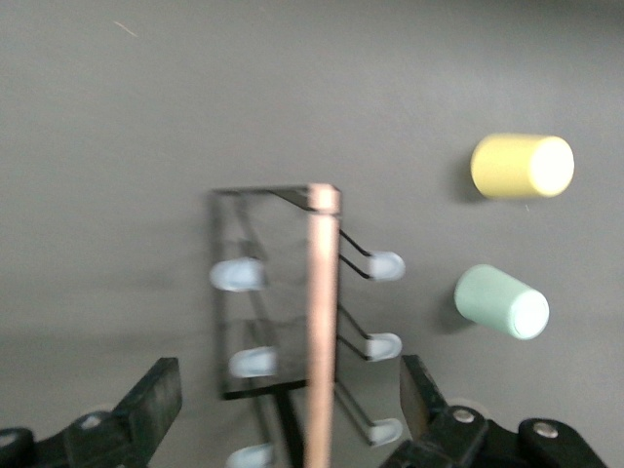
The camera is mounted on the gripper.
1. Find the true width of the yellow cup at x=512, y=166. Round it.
~7 centimeters
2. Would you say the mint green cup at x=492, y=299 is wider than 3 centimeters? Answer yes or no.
yes
